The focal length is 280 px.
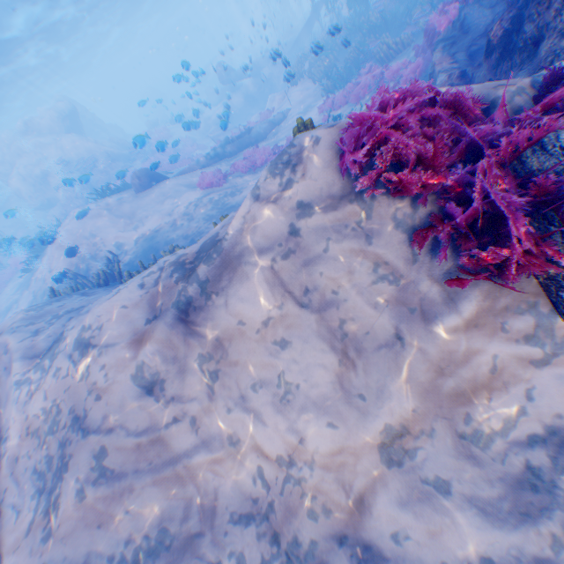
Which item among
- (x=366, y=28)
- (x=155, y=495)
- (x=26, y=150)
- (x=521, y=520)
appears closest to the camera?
(x=521, y=520)

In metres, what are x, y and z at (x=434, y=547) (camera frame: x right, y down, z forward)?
(1.39, 2.43, 2.58)

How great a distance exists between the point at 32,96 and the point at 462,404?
56.9 meters

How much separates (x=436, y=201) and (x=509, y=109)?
1.25 metres

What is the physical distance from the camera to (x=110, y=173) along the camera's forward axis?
23172 millimetres

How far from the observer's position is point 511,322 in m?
2.92

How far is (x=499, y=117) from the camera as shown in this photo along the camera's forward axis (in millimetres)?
2816

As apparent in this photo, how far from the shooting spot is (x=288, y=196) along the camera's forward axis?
12.4 ft

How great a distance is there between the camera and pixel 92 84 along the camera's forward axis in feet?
206

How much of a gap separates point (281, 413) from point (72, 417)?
3.13 m

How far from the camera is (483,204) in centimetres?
281

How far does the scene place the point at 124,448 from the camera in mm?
3670

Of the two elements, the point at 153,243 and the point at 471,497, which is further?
the point at 153,243

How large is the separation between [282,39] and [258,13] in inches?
1223

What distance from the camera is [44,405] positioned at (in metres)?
4.44

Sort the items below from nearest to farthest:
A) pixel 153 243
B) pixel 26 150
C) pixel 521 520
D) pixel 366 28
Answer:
pixel 521 520
pixel 153 243
pixel 366 28
pixel 26 150

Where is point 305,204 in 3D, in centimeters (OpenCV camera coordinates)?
(30, -101, 366)

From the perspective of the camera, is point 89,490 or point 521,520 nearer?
point 521,520

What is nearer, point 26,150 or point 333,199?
point 333,199

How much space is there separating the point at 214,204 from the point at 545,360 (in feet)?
37.9

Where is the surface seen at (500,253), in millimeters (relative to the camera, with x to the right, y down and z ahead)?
(2095, -274, 2697)

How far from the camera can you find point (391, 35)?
570 inches

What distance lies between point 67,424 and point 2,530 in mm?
1790
